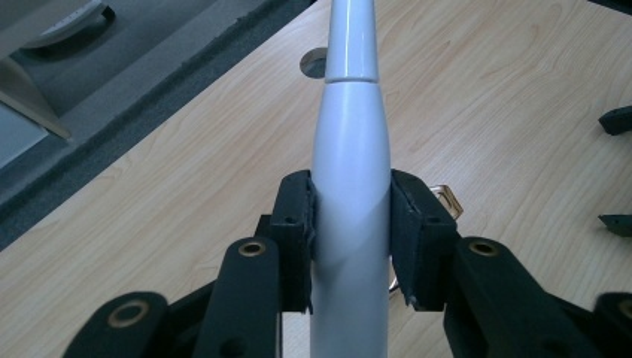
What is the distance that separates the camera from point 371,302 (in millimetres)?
91

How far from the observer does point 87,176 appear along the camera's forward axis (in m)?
1.188

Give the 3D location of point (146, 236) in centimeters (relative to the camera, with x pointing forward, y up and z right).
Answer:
(32.3, -5.7, -17.0)

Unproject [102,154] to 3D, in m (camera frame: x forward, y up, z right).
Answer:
(1.222, 0.095, -0.815)

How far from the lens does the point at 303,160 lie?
33.2 cm

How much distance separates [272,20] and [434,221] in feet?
4.976

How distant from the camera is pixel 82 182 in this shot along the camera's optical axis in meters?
1.176

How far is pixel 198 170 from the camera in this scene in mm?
347

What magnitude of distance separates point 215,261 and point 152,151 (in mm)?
159

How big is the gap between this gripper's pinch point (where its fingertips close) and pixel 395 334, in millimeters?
185

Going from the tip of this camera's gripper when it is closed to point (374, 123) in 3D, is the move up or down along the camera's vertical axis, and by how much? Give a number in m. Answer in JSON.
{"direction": "up", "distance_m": 0.023}

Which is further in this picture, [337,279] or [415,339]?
[415,339]

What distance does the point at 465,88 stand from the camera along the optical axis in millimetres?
337

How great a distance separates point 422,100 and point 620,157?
0.177 m

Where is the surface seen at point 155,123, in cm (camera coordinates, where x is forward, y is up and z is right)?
(124.8, 21.7, -62.2)

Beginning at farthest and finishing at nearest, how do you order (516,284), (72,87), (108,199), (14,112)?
(72,87) → (14,112) → (108,199) → (516,284)

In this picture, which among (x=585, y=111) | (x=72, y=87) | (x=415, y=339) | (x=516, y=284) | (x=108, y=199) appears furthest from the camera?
(x=72, y=87)

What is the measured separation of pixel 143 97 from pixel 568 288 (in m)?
1.437

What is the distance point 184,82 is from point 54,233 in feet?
3.627

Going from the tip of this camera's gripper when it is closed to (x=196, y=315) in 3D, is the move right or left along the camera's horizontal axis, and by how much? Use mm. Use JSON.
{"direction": "left", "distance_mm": 35}

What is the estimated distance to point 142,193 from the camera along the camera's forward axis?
34.7 centimetres

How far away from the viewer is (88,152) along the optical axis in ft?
4.049

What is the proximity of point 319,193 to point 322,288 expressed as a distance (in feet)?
0.090

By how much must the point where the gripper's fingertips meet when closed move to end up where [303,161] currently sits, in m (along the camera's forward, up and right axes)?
(0.218, 0.025, -0.023)

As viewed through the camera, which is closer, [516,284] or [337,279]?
[516,284]

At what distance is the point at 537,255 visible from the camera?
0.846ft

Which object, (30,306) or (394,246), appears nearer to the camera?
(394,246)
